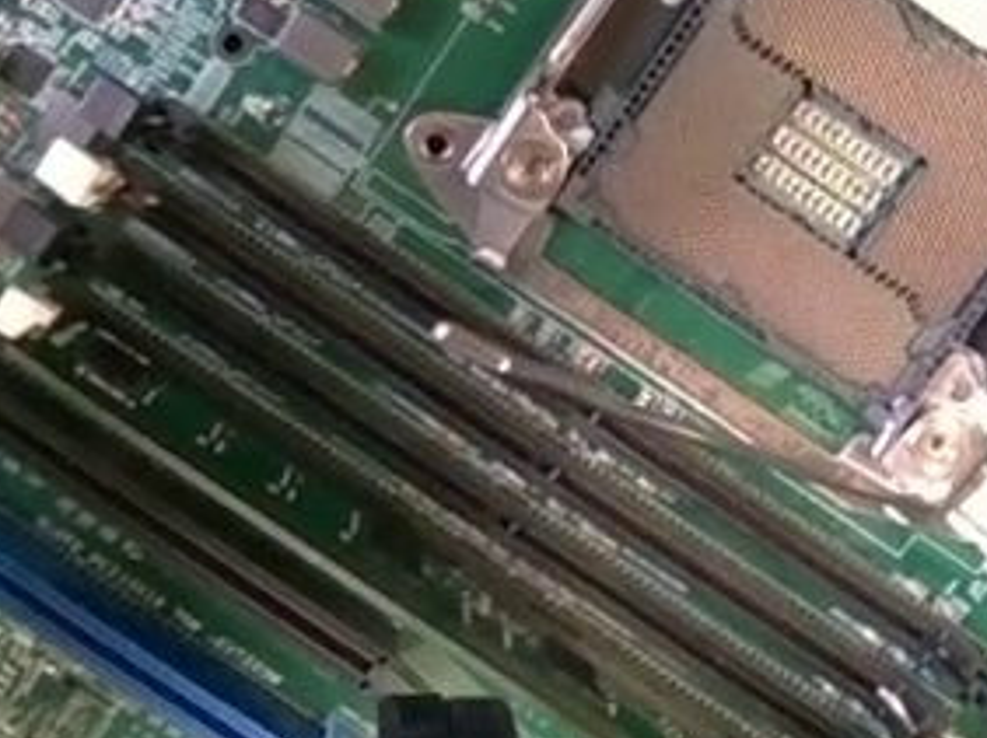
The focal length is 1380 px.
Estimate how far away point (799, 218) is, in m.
0.20
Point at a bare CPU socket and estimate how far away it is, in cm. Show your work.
Position in the image: (827, 148)
Opposite edges: (736, 309), (930, 18)
Size in pixels = √((930 - 736)² + (309 - 18)²) = 350 px
True size ≈ 4.8 cm
Distance from the camera = focal length × true size / size in pixels = 1380 × 4.8 / 350 = 18.9 cm
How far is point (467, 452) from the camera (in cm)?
20.4
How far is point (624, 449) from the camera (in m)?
0.20
